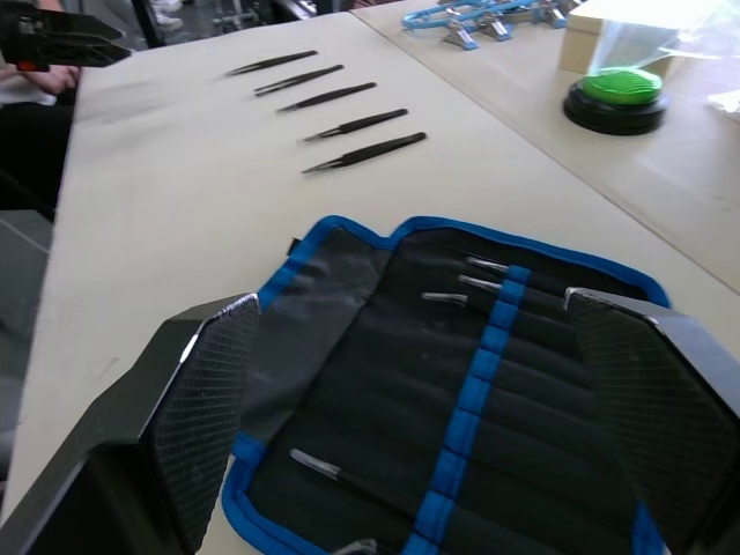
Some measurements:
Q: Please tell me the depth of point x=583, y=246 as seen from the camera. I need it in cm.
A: 30.1
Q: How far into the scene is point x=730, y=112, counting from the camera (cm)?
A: 40.6
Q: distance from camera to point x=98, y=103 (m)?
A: 0.523
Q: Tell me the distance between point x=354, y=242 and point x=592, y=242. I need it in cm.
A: 16.0
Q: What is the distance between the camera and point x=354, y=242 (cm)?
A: 29.9
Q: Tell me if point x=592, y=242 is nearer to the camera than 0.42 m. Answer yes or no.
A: Yes
